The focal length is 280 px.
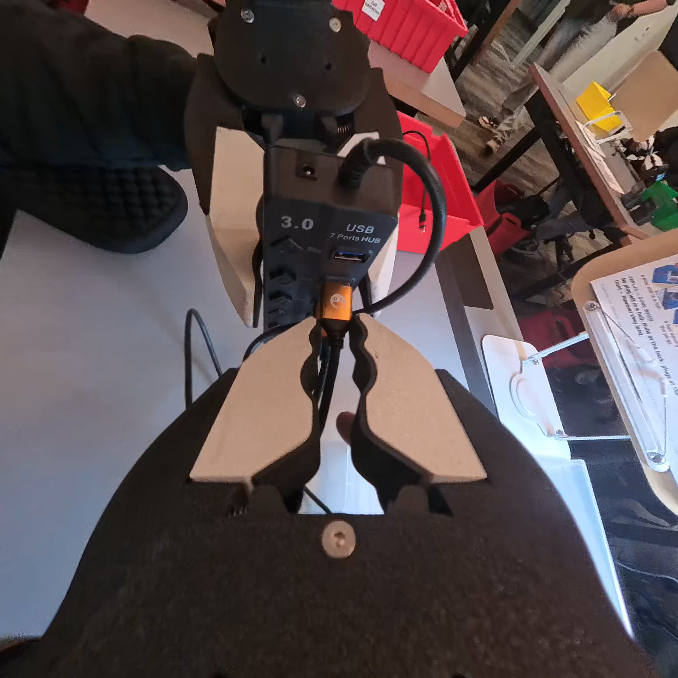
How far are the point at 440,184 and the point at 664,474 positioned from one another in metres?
0.457

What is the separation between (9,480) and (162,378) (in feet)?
0.391

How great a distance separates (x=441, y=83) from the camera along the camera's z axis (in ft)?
2.462

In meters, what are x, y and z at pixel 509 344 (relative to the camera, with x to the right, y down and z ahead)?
(0.327, 0.011, 0.547)

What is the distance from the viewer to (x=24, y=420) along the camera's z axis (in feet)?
0.743

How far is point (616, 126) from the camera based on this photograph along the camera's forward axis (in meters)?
1.568

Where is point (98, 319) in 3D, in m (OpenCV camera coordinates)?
(-0.231, -0.018, 0.273)

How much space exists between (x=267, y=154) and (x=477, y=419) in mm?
100

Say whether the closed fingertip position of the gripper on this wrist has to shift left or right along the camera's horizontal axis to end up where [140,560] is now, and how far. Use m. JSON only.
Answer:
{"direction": "left", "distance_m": 0.034}

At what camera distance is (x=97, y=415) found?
0.248 meters

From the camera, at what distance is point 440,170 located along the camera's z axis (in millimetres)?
533

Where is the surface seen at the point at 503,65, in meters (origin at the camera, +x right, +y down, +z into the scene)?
(2.503, -4.165, 4.332)

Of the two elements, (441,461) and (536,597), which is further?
(441,461)

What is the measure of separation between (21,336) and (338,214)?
1.029ft

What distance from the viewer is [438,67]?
77.7cm

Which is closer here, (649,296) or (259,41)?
(259,41)

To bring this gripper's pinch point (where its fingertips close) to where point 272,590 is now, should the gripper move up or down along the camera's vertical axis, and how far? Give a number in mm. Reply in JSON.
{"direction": "down", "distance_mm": 47}

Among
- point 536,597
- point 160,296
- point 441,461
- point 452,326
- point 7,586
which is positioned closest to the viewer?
point 536,597

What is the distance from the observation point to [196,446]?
70 mm

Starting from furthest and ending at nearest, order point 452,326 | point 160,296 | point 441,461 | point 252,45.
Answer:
1. point 452,326
2. point 160,296
3. point 252,45
4. point 441,461

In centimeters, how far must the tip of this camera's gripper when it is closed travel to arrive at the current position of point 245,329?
21.9

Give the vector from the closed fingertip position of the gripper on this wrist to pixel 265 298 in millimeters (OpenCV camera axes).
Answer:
(-36, -12, -3)

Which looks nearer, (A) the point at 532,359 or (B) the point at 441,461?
(B) the point at 441,461

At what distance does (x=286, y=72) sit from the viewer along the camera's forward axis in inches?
5.21

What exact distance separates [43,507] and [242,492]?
0.269 m

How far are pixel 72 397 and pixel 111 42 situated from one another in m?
0.269

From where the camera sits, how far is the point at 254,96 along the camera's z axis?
13.0 centimetres
